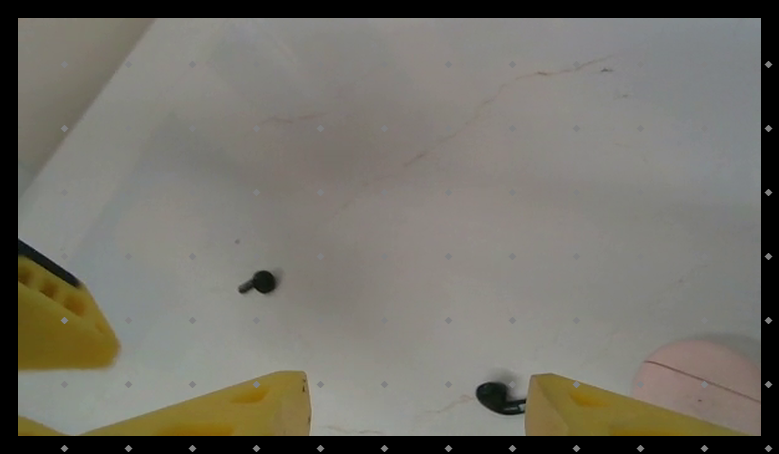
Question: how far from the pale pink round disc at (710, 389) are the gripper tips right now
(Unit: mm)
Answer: 146

